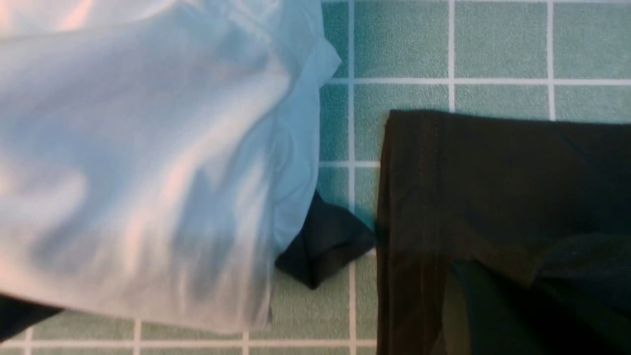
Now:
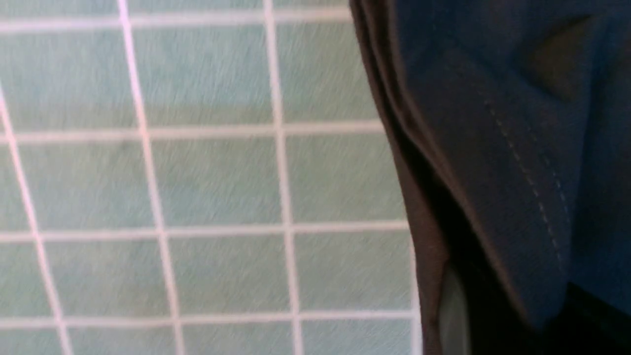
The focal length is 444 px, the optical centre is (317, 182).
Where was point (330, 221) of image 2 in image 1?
out of view
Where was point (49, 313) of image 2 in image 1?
out of view
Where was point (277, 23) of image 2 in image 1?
out of view
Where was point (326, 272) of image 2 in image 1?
out of view
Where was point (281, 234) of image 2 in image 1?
out of view
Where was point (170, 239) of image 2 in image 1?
out of view
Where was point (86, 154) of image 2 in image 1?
out of view
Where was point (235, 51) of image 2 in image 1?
out of view
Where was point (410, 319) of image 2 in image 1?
out of view
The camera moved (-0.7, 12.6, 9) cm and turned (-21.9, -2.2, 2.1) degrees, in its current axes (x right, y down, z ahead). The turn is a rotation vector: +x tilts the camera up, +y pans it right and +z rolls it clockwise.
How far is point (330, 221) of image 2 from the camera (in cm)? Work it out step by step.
Same point in image 1: out of view, so can't triangulate
Depth by eye ≈ 16.4 cm
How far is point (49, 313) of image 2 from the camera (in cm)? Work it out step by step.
Same point in image 1: out of view, so can't triangulate
Depth by eye ≈ 17.8 cm
